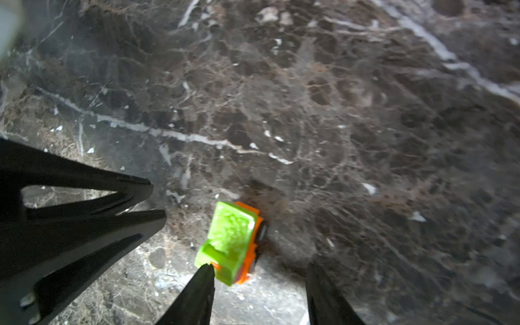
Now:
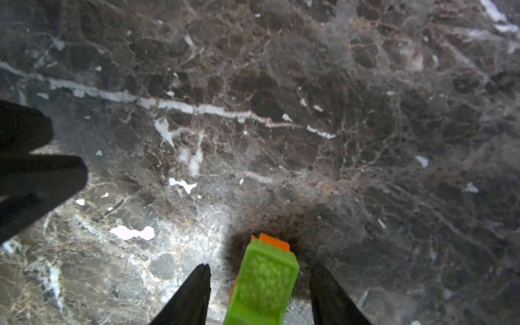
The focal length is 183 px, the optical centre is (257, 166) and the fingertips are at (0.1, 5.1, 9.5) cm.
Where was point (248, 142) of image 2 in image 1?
[223, 165]
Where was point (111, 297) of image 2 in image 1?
[122, 277]
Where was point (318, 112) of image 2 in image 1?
[278, 142]
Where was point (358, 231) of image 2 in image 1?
[309, 247]
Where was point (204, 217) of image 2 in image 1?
[188, 222]
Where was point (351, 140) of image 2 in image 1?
[305, 166]
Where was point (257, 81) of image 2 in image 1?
[233, 116]
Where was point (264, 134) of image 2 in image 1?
[235, 158]
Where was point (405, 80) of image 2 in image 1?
[355, 115]
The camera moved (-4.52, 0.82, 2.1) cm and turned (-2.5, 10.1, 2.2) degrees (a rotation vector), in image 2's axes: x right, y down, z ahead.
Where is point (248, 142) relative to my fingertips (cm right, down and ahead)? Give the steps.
In image 1: (223, 165)
Lens distortion: small
Corrected for the turn = (223, 165) rotated by (2.5, -10.1, -2.2) degrees = (188, 159)
Parallax in x = 188 - 248 = -60 px
Pixels from centre = 188 - 257 = -69 px
Depth = (focal length * move right - pixels from centre * move ahead) / parallax = (183 * (-4.52) - (-69) * 2.1) / (-60) = (-827.16 - (-144.9)) / (-60) = -682.26 / (-60) = 11.4 cm
Right of the camera = (x - centre x) * depth / focal length = (248 - 257) * 11.4 / 183 = -0.6 cm
Down from the camera = (y - centre y) * depth / focal length = (142 - 166) * 11.4 / 183 = -1.5 cm
From the fingertips = (right, down, depth) - fingertips = (-0.6, -1.5, 11.4) - (0.1, 5.1, 9.5) = (-0.7, -6.6, 1.9) cm
Between the fingers? no
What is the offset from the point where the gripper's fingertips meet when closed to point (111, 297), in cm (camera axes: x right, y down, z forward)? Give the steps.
In image 1: (122, 277)
Lens distortion: small
Corrected for the turn = (122, 277) rotated by (2.5, -10.1, -2.2) degrees = (74, 290)
Parallax in x = 74 - 111 = -37 px
Pixels from centre = 74 - 257 = -183 px
Depth = (focal length * move right - pixels from centre * move ahead) / parallax = (183 * (-4.52) - (-183) * 2.1) / (-37) = (-827.16 - (-384.3)) / (-37) = -442.86 / (-37) = 12.0 cm
Right of the camera ≈ -9.6 cm
Down from the camera ≈ 8.1 cm
From the fingertips = (right, down, depth) - fingertips = (-9.6, 8.1, 12.0) - (0.1, 5.1, 9.5) = (-9.7, 3.0, 2.5) cm
Between the fingers? no
